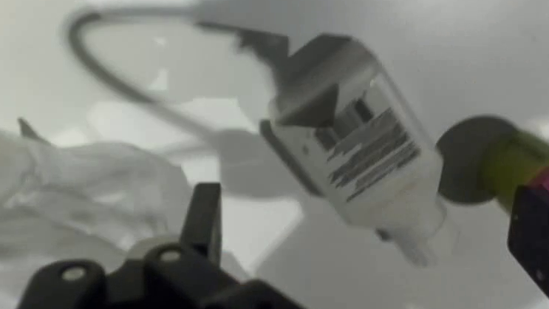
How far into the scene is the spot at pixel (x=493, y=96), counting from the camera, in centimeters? 28.5 centimeters
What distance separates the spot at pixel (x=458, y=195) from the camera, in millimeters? 310 millimeters
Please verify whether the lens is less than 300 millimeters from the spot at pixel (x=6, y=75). Yes
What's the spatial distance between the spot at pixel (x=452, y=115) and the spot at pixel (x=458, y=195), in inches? 2.0 inches
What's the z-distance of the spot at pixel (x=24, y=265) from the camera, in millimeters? 217 millimeters
